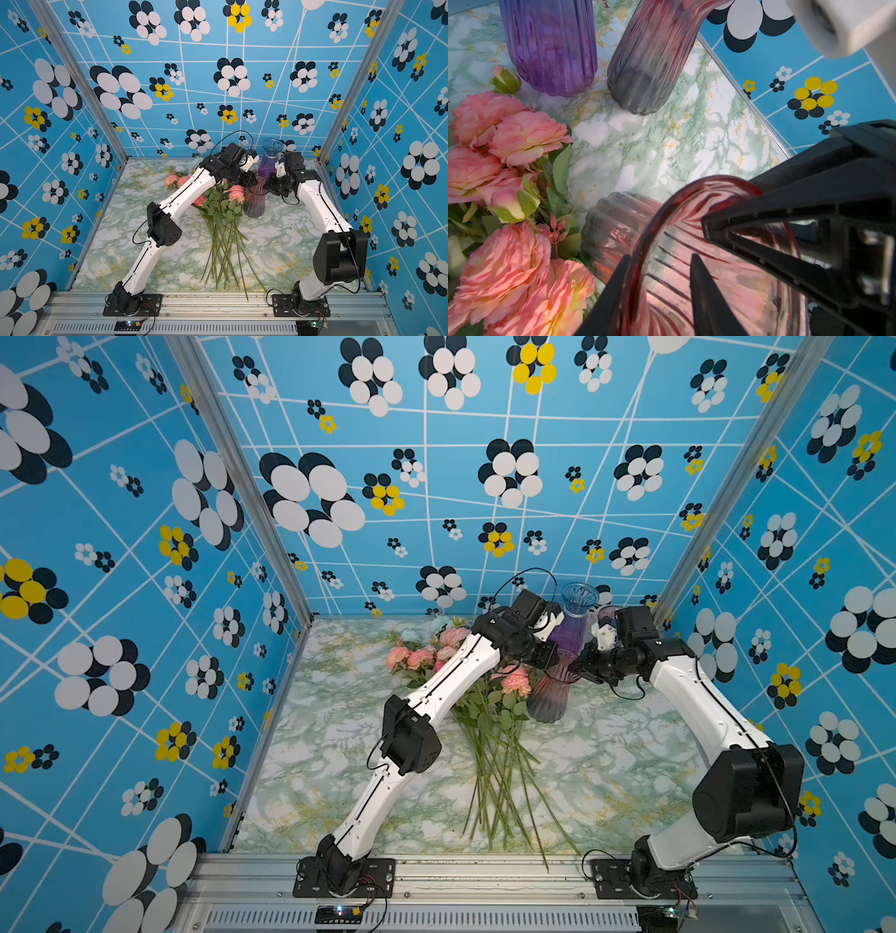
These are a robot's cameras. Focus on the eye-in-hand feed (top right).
how do i move the hand so it points straight at the grey vase @ x=649, y=63, left/right and up/down
Report lengths in cm. Return JSON. Count left and up as positive.
=> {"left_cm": 0.9, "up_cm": 8.0}
how do i move the hand so it points straight at the purple vase @ x=550, y=47, left/right and up/down
Report lengths in cm. Return JSON. Positive means left and up.
=> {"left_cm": 11.7, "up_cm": 9.7}
Determine the axial distance between the fingertips and the purple vase @ x=550, y=47. Report lengths in cm. Return JSON.
=> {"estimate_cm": 17.4}
Along the approach vector, what's the offset from the TCP to the grey vase @ x=649, y=63 in cm? Return JSON.
=> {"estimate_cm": 19.2}
